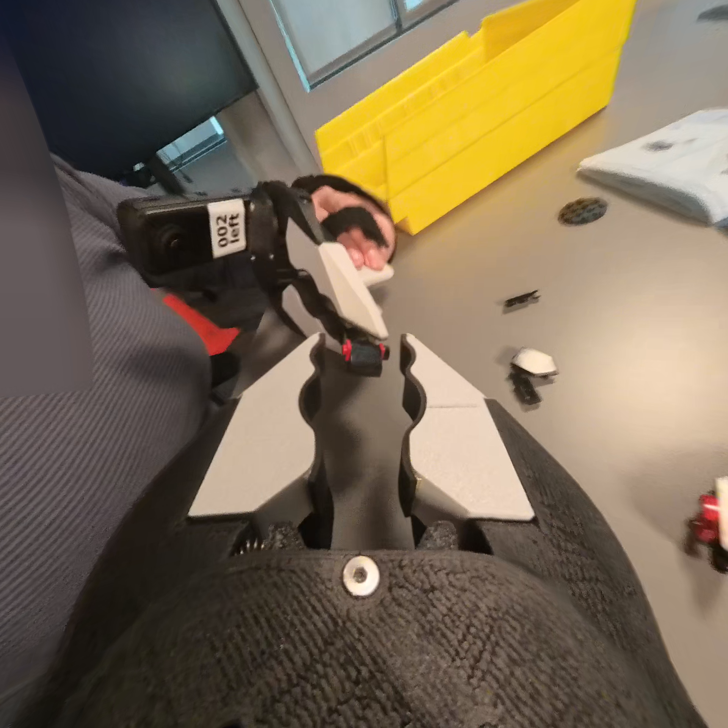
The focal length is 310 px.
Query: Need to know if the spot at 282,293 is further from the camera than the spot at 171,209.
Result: Yes.
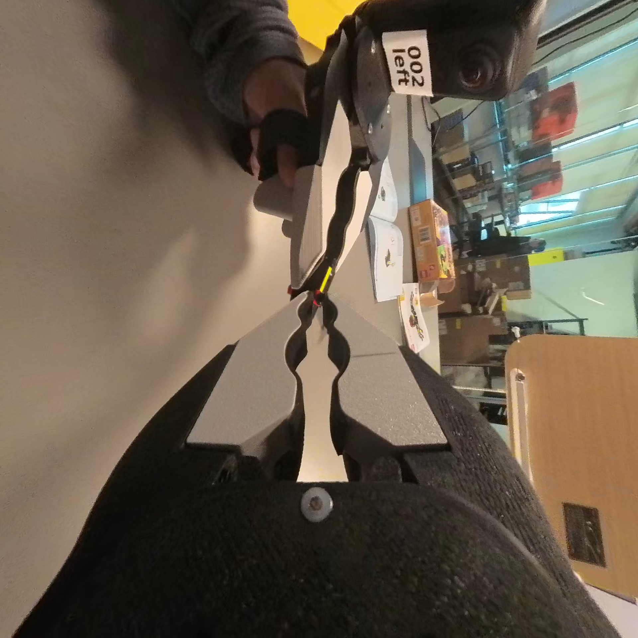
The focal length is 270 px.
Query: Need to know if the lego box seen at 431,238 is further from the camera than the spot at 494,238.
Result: No.
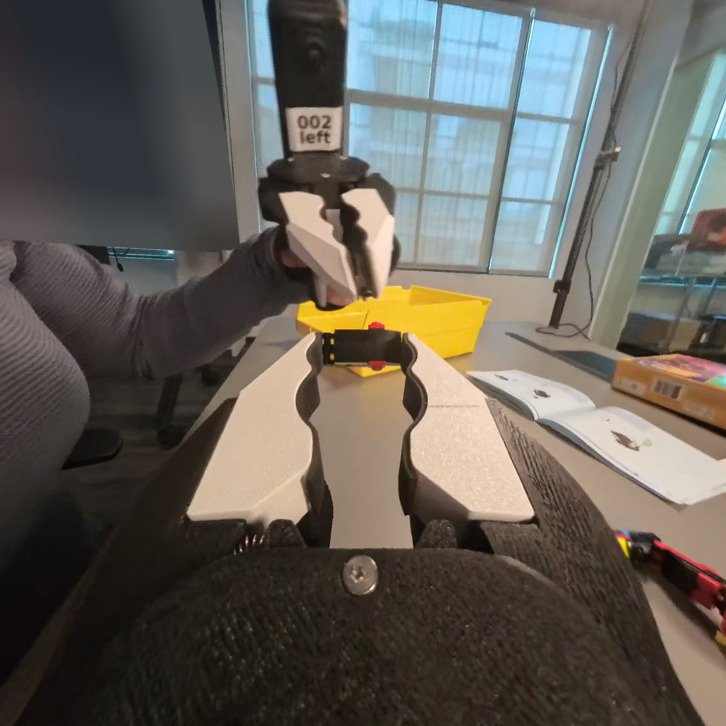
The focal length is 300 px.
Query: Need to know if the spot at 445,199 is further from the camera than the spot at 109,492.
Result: Yes.
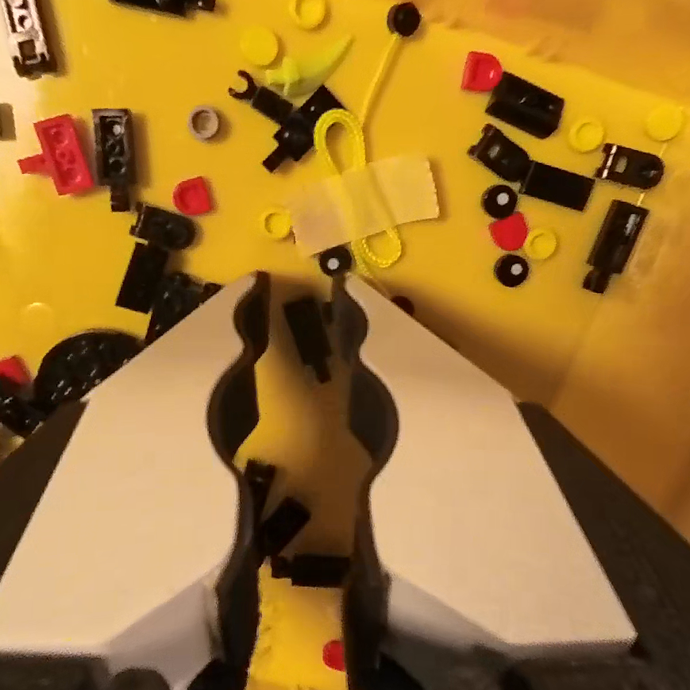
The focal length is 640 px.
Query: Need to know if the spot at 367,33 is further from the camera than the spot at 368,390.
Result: Yes.
